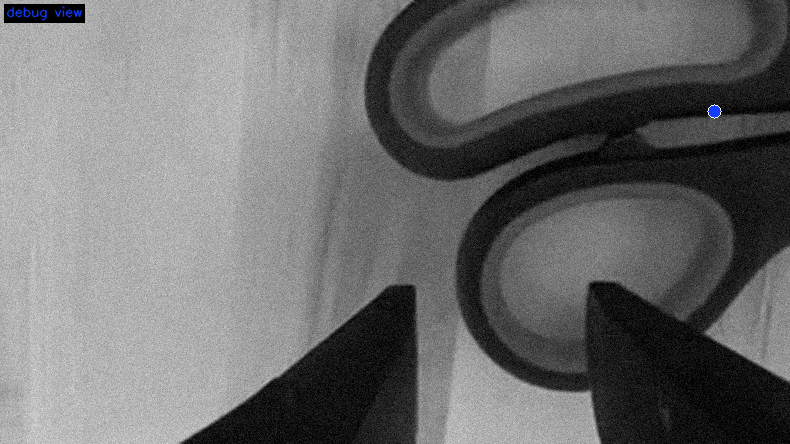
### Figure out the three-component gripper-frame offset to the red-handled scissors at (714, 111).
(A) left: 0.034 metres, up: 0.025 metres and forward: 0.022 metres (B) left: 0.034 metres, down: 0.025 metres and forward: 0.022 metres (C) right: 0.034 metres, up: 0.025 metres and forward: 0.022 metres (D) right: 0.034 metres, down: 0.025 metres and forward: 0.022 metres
(C) right: 0.034 metres, up: 0.025 metres and forward: 0.022 metres

